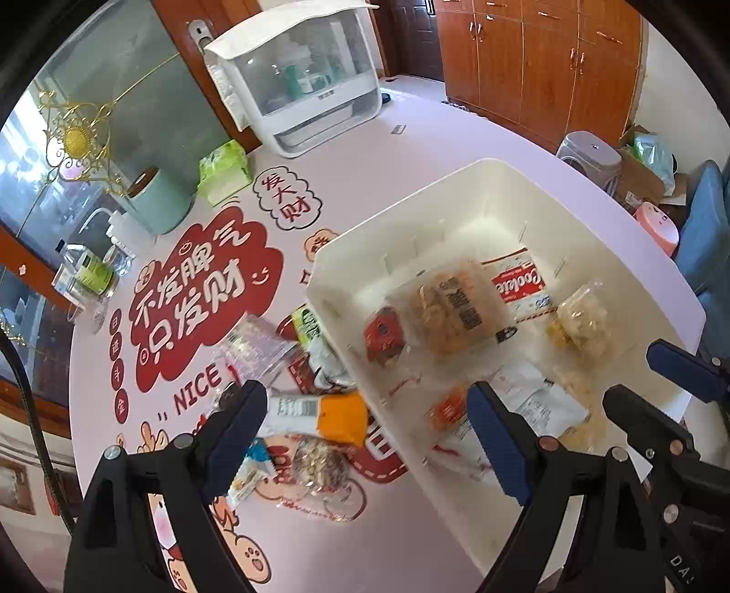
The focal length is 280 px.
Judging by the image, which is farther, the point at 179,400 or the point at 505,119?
the point at 505,119

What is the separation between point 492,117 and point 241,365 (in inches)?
84.61

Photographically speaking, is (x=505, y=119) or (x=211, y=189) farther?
(x=505, y=119)

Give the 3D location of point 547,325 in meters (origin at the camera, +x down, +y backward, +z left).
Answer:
(0.017, -0.236, -0.183)

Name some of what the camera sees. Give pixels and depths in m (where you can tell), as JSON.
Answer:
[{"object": "counter", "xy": [433, 141], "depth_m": 0.412}, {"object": "red cartoon mat", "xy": [200, 292], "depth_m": 0.376}, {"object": "clear crinkled wrapper", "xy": [258, 342]}, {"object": "green tissue pack", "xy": [226, 171], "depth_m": 0.430}, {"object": "orange-ended packet", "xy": [319, 413], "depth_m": 0.225}, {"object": "white bin", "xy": [401, 214], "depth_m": 0.249}]

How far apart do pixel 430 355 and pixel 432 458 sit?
0.286 ft

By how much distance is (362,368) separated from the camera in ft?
0.738

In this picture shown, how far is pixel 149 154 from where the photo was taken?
0.427 m

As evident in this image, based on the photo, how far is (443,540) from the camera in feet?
0.592

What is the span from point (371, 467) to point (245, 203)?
0.456m

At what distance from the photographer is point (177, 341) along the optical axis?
0.346m

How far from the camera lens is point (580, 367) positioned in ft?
0.643

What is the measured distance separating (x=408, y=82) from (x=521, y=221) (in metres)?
2.907

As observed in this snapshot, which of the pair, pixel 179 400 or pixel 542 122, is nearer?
pixel 179 400

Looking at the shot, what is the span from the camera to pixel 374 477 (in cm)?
22.2

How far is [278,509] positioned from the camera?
0.222 m

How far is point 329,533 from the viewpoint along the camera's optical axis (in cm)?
20.3

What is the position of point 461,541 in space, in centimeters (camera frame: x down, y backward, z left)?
(13.9, -11.7, -5.8)
